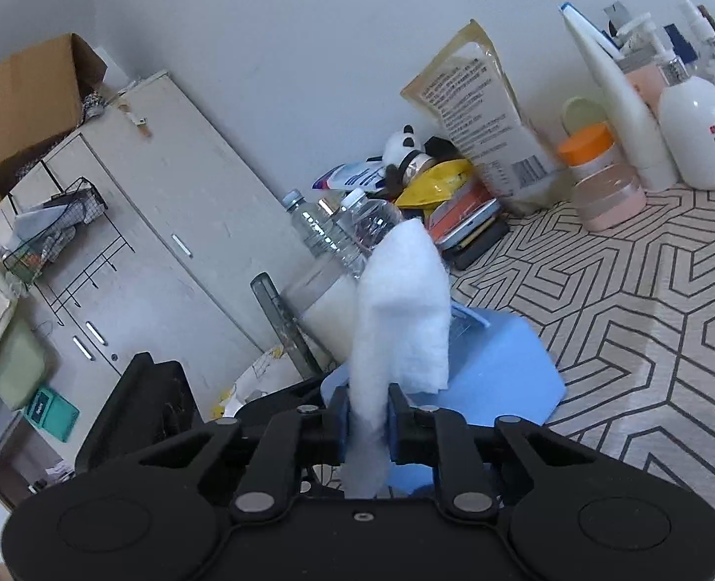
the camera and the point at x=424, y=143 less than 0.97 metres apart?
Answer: yep
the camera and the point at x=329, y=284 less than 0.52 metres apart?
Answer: yep
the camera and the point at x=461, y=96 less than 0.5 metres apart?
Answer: yep
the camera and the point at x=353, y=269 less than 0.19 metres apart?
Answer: nope
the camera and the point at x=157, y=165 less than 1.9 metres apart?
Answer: yep
